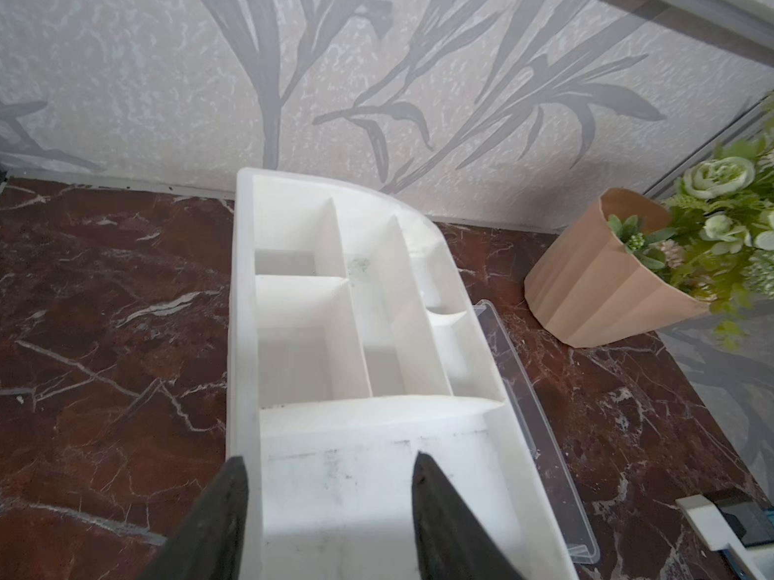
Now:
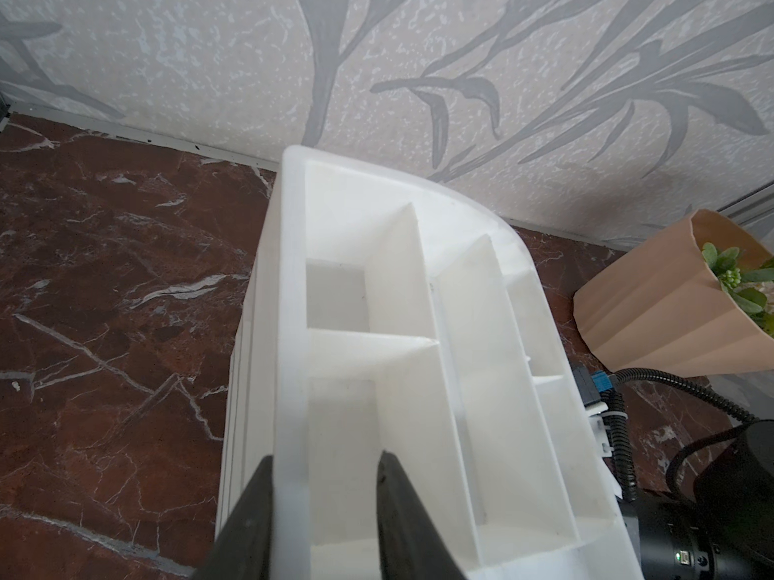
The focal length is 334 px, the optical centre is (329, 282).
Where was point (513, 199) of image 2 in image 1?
[460, 201]
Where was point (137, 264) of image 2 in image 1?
[121, 290]
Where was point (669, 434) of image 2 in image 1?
[625, 394]
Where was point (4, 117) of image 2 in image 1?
[2, 182]
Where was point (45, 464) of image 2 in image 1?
[48, 462]
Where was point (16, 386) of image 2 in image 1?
[20, 400]
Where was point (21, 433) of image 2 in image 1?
[25, 438]
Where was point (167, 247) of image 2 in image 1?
[147, 273]
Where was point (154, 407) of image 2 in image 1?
[140, 408]
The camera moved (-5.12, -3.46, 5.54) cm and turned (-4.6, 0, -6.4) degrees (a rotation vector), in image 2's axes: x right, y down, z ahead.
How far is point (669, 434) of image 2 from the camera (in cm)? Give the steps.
Match in image 1: (625, 394)
Lens distortion: small, but non-square pixels can throw off triangulation
Estimated depth ≈ 51.2 cm
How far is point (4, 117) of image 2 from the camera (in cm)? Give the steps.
Match in image 1: (2, 182)
Lens distortion: small, but non-square pixels can throw off triangulation
Estimated depth ≈ 39.6 cm
